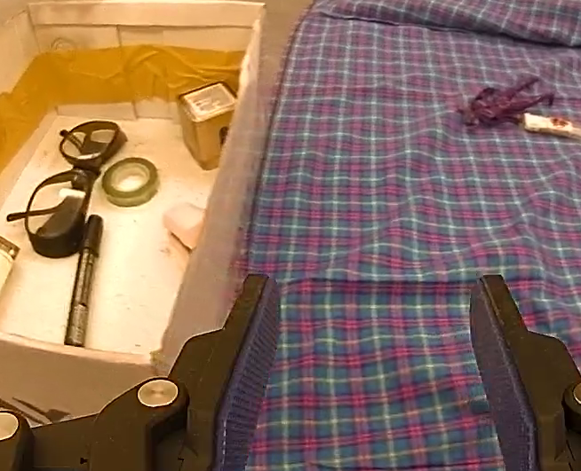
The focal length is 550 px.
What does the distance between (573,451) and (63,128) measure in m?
0.51

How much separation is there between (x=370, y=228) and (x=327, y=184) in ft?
0.18

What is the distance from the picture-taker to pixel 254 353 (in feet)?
0.34

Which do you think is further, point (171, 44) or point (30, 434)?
point (171, 44)

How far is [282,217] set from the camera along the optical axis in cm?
41.5

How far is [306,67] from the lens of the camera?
55.1 centimetres

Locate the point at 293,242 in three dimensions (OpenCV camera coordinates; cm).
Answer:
(0.2, 0.5, 39.8)

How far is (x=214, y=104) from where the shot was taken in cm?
42.4

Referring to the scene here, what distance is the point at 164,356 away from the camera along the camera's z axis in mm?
207

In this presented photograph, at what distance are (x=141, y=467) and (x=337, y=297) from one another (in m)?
0.29

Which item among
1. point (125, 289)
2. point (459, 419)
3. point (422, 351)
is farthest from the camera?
point (125, 289)

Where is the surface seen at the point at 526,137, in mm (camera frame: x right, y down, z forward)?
(219, -88, 471)

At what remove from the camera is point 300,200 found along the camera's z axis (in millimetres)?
426

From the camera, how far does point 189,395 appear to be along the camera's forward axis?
0.09 meters

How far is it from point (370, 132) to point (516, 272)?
0.624 feet

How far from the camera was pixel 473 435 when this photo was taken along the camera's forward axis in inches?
11.37

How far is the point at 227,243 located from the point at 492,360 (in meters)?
0.23

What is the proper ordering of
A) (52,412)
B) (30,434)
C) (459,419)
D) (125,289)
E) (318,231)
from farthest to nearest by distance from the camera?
(318,231) > (125,289) > (459,419) > (52,412) > (30,434)

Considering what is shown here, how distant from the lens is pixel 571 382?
0.08 m

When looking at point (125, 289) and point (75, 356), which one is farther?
point (125, 289)

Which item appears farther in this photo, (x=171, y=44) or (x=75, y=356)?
(x=171, y=44)

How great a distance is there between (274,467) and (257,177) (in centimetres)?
23.3

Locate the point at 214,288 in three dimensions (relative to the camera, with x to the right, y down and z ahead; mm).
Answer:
(-40, 28, 287)
